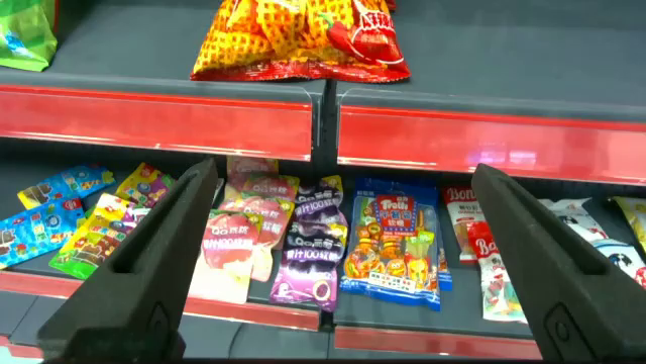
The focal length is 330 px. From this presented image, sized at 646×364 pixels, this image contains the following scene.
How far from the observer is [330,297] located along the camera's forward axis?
54.3 cm

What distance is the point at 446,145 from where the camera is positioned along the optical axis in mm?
224

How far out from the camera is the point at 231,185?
2.263 ft

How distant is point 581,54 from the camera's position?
10.40 inches

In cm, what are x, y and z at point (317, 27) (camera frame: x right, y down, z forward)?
(-0.4, -10.4, 21.1)

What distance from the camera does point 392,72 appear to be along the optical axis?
235mm

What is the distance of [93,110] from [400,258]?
0.47 m

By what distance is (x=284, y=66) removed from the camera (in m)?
0.23

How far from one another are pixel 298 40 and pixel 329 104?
46mm

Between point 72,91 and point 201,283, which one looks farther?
point 201,283

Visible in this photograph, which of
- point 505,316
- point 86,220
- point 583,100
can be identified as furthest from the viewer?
point 86,220

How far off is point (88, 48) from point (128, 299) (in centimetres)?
29.3

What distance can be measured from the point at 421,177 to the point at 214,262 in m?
0.43

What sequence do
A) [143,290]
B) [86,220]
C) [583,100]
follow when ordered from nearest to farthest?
[143,290], [583,100], [86,220]

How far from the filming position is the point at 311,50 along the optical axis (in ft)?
0.73

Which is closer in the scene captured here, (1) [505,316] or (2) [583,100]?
(2) [583,100]

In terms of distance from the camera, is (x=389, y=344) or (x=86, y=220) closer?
(x=389, y=344)

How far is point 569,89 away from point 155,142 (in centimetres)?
29.9

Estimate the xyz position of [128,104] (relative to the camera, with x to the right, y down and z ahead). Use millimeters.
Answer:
(-141, -62, 239)

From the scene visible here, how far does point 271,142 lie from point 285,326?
41.7 cm

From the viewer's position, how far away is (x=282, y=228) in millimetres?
612

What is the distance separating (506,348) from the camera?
514 millimetres

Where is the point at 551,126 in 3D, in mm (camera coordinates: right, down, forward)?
(144, -41, 211)
